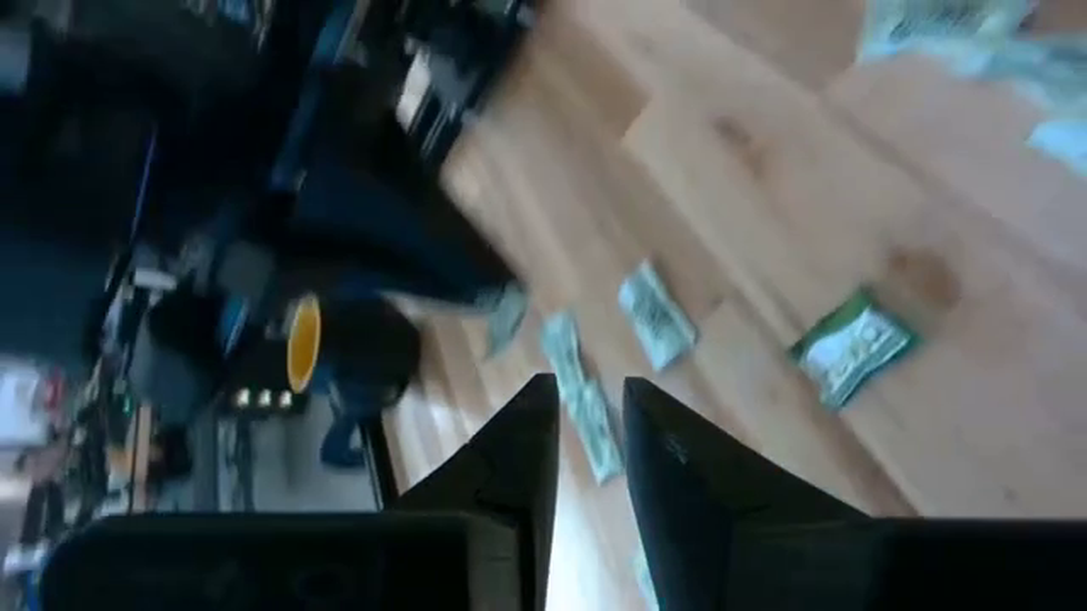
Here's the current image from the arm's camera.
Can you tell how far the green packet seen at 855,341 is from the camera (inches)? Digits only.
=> 9.3
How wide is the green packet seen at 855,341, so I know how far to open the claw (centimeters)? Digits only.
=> 4.3
